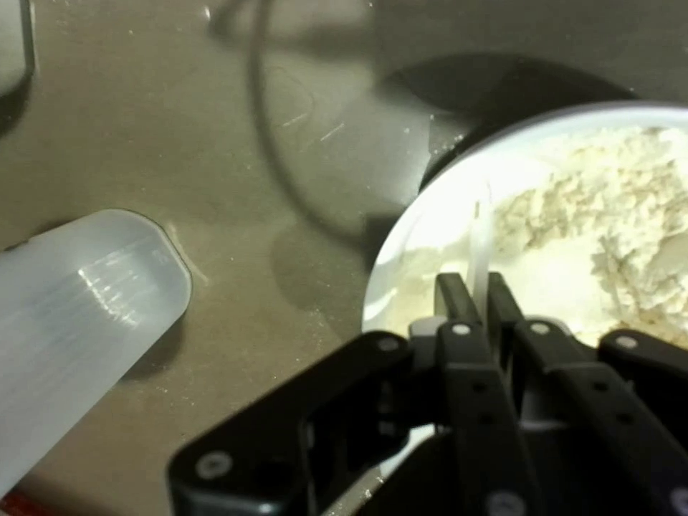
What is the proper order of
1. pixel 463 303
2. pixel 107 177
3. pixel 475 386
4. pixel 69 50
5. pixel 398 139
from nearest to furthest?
pixel 475 386 → pixel 463 303 → pixel 398 139 → pixel 69 50 → pixel 107 177

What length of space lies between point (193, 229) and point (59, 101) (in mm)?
87

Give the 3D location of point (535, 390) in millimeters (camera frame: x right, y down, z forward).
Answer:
(41, 29, 111)

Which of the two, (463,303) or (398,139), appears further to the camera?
(398,139)

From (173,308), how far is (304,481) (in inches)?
8.28

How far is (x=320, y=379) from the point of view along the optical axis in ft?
0.353

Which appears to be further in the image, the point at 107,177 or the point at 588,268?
the point at 107,177

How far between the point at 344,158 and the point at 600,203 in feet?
0.357

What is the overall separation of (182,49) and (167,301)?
0.120 meters

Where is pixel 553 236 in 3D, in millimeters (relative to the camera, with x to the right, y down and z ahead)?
(77, -8, 187)

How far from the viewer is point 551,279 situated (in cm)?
19.2

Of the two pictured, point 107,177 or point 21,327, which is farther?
point 107,177

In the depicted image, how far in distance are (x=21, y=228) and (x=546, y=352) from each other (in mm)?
295

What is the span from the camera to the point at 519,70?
20.1 centimetres

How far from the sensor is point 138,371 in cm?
32.7

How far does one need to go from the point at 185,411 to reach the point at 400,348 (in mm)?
249

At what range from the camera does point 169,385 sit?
0.324 metres

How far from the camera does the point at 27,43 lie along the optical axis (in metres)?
0.252

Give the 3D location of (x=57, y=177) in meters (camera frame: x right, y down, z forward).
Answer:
(-0.147, -0.042, 0.283)

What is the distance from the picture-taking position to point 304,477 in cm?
8.7

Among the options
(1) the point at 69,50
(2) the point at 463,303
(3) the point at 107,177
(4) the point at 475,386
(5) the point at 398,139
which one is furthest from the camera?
(3) the point at 107,177

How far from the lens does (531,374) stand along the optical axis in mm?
114

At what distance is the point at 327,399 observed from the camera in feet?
0.330
